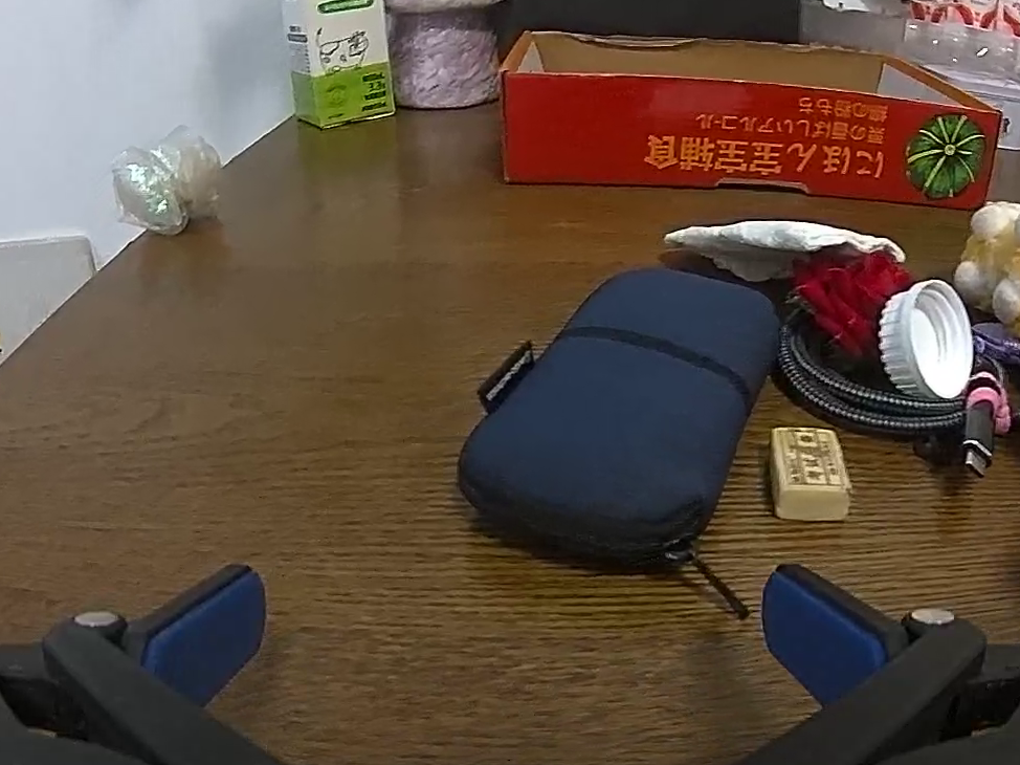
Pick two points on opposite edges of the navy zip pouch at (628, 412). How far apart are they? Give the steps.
True size: about 7.3 cm
Edges: (506, 364), (735, 455)
Size in the image = sqrt((735 - 506)^2 + (455 - 364)^2) = 246 px
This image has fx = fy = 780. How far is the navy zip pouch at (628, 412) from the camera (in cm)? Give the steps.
Depth = focal length * true size / size in the image = 780 * 7.3 / 246 = 23.1 cm
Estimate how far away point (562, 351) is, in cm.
24.2
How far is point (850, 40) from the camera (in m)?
0.62
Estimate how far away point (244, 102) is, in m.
0.80
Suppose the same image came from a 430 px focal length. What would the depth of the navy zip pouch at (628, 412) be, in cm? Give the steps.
Depth = focal length * true size / size in the image = 430 * 7.3 / 246 = 12.8 cm
